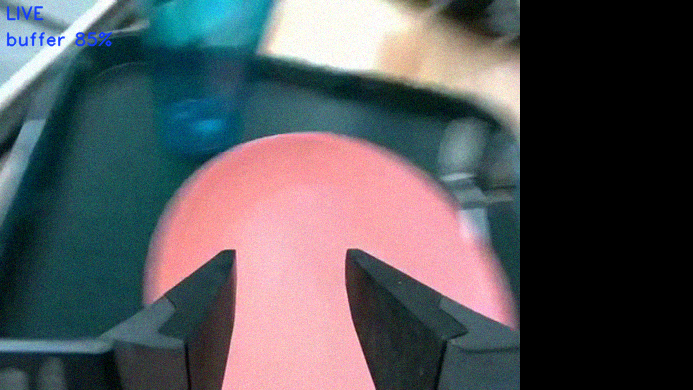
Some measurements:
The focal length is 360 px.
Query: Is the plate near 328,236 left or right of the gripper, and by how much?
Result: 3.7 centimeters right
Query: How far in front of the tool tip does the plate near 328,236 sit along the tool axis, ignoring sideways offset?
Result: 14.1 centimeters
